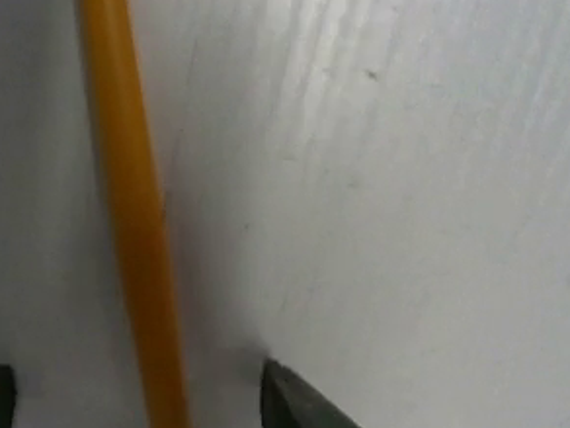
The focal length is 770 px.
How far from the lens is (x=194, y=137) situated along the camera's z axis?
0.427 feet

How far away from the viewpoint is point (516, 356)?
16.1 cm

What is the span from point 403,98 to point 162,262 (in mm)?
50

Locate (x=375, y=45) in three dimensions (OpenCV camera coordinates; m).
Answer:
(0.014, -0.027, 0.131)

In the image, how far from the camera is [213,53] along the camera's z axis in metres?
0.126

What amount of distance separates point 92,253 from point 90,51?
35 mm

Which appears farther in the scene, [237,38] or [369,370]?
[369,370]

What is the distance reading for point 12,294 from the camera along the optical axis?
13.4 cm

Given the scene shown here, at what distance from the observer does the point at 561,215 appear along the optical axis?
0.150 metres

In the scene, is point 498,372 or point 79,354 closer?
point 79,354

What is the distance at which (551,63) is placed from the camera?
5.44 inches

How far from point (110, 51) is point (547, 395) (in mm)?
113

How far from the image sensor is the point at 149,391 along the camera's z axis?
14.4 cm

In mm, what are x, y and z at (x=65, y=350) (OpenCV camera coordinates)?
(-42, 26, 140)

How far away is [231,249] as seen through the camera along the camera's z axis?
13.9cm

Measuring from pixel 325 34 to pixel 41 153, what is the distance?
50 mm

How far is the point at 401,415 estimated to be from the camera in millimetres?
161

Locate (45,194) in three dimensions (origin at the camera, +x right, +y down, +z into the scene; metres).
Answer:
(-0.041, -0.004, 0.128)

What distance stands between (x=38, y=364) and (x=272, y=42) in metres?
0.073

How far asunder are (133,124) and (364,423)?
79mm

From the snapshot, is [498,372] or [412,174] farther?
[498,372]
